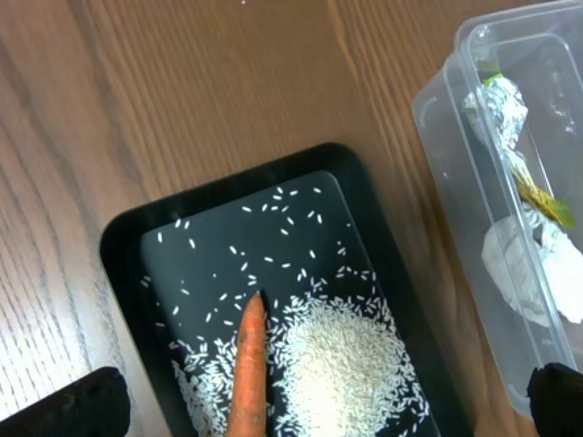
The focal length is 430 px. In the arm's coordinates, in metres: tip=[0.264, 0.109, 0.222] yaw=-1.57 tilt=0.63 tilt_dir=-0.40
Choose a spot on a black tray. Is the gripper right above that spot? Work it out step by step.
Black tray: at (194, 270)
Where the gripper would land: (238, 319)
Error right in the picture ≈ -0.032 m
Error up in the picture ≈ 0.034 m
Picture right, in the arm's axes = (cos(yaw), sin(yaw)) = (cos(-1.57), sin(-1.57)) = (0.001, -1.000)
Picture up, in the arm's axes = (-sin(yaw), cos(yaw)) = (1.000, 0.001)
Move = error right × picture right + error up × picture up = -0.032 × (0.001, -1.000) + 0.034 × (1.000, 0.001) = (0.034, 0.032) m
Target = tip + move = (0.264, 0.109) + (0.034, 0.032) = (0.298, 0.141) m
Length of the move = √(0.034² + 0.032²) = 0.047 m
Lined up (within 0.02 m)? 0.047 ≥ 0.02, so no
